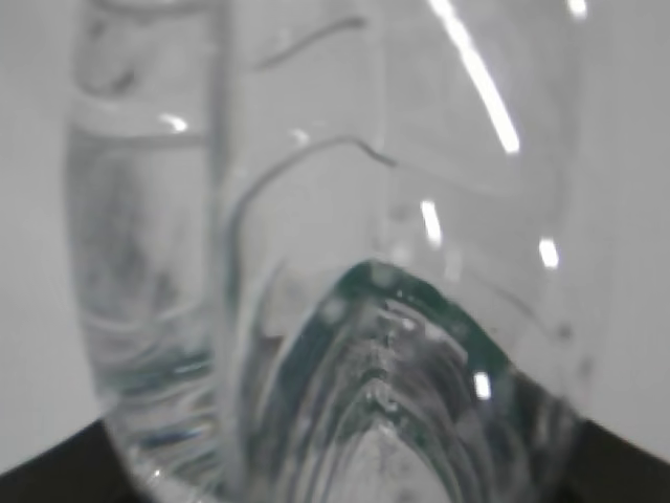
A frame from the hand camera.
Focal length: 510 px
Query: Distance of pixel <62, 272> from the lens? (Unit: cm) Just the number.
Result: 29.9
Query: distance from camera to pixel <17, 255>? (Unit: cm) Just the number.
Result: 26.8
Query: Roughly how far is pixel <618, 47> from pixel <62, 272> in the actual scene? (Unit: cm) Just the number.
Result: 34.6
Query: Determine whether pixel <6, 310> is positioned at a distance of less than 43 cm from the camera. Write 1 for yes and 0 for no.
Result: 1
